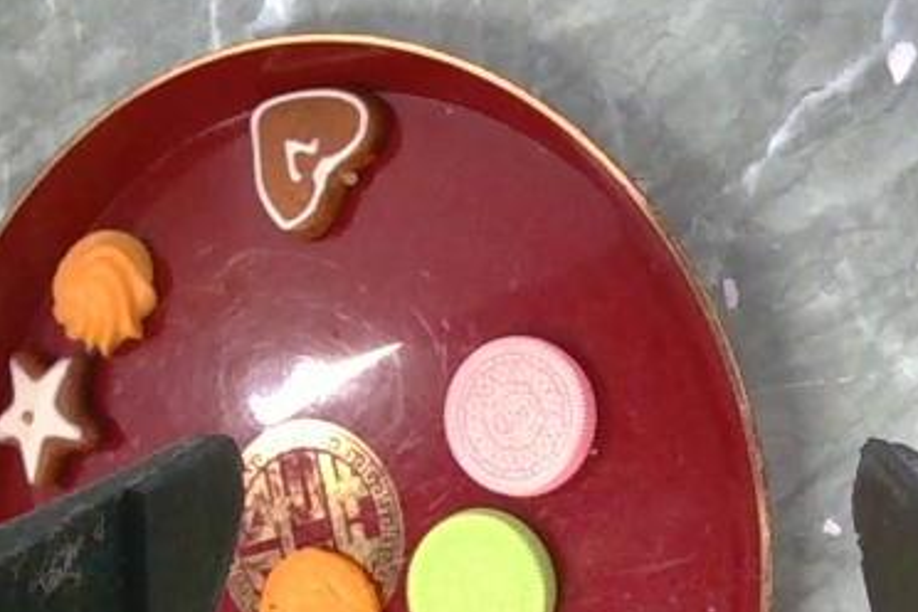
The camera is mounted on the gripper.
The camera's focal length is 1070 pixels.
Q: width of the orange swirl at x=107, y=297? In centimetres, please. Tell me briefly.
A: The orange swirl at x=107, y=297 is roughly 3.5 cm across.
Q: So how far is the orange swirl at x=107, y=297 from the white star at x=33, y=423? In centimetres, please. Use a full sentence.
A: The 3D distance between the orange swirl at x=107, y=297 and the white star at x=33, y=423 comes to 5.2 cm.
